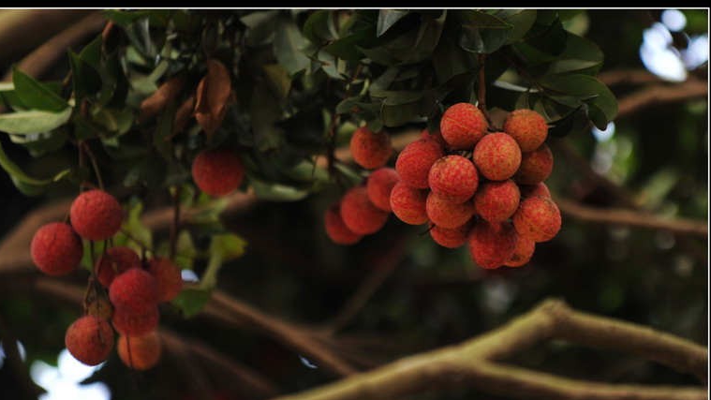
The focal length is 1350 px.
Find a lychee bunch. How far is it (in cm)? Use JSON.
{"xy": [479, 185], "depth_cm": 84.8}
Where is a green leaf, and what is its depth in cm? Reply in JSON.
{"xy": [25, 121], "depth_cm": 100.3}
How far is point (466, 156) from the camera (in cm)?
85.2
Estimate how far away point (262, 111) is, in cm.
101.6
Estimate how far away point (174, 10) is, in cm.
100.4
